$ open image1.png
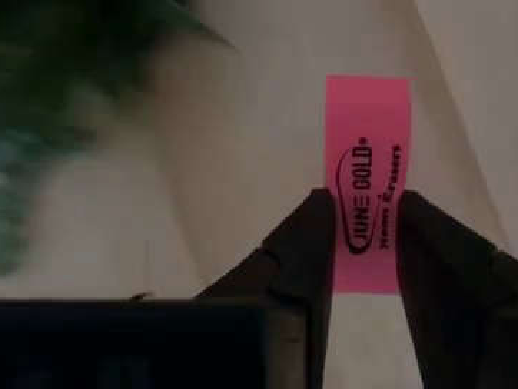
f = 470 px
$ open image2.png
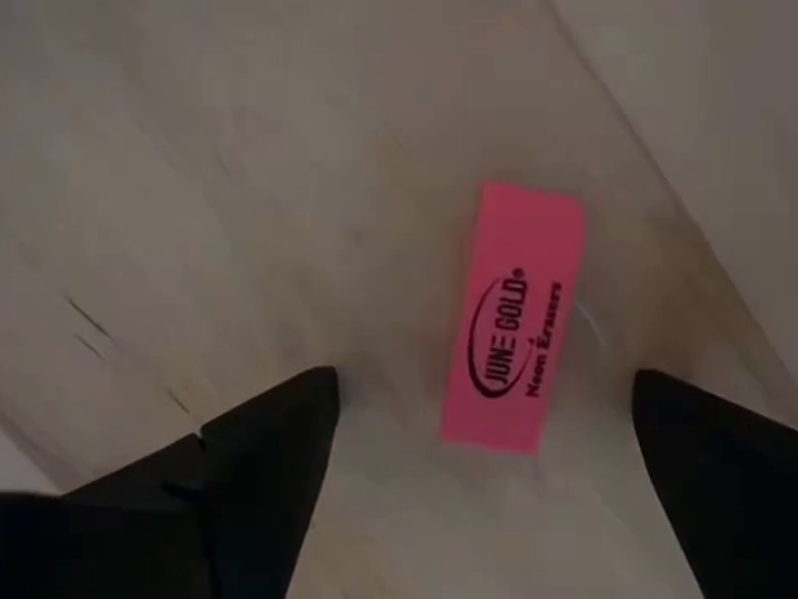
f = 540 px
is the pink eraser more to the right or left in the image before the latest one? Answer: Right
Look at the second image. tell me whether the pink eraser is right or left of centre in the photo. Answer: Right
